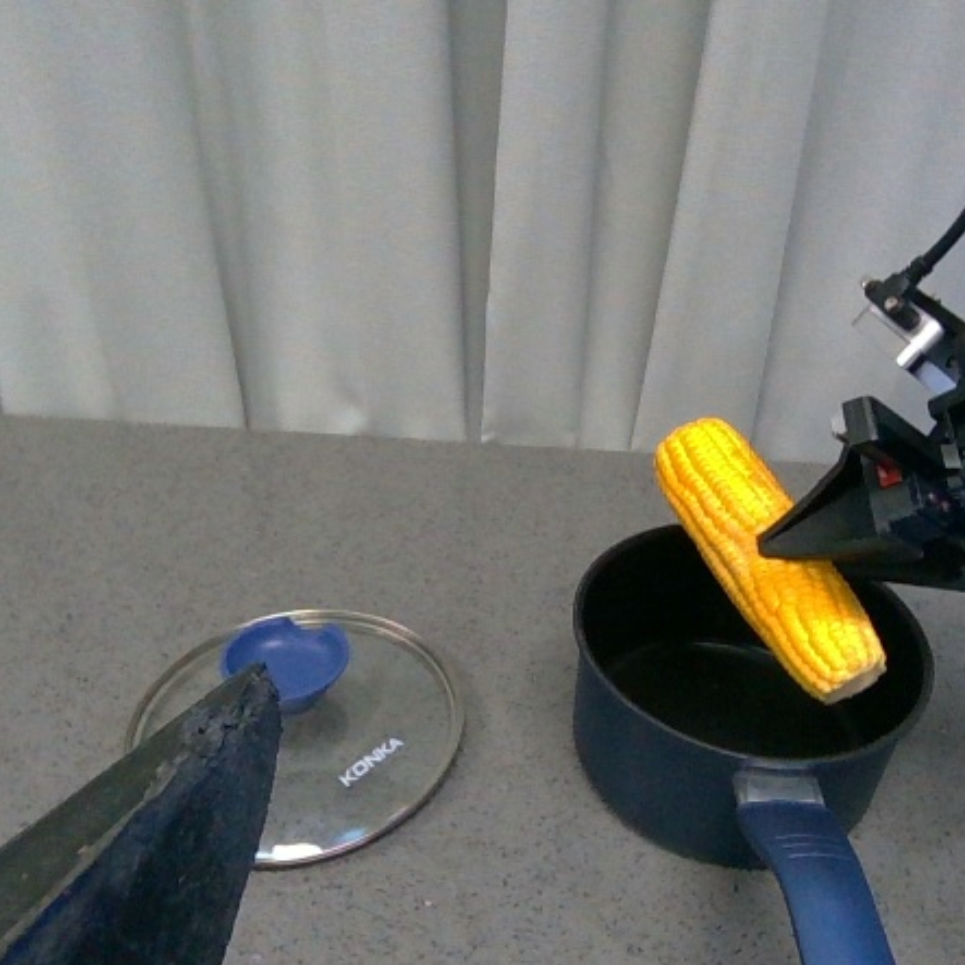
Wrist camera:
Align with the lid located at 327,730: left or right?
Left
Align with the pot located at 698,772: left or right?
Right
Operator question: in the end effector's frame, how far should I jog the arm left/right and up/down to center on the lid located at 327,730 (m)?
0.130 m to the left, 0.251 m down
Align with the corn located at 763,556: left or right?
Right
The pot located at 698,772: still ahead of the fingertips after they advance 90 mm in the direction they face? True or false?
True
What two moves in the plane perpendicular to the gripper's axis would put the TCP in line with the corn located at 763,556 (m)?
0.078 m to the right, 0.125 m down
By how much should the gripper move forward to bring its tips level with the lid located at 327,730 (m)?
About 0.267 m
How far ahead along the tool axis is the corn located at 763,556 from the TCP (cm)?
About 23.6 cm
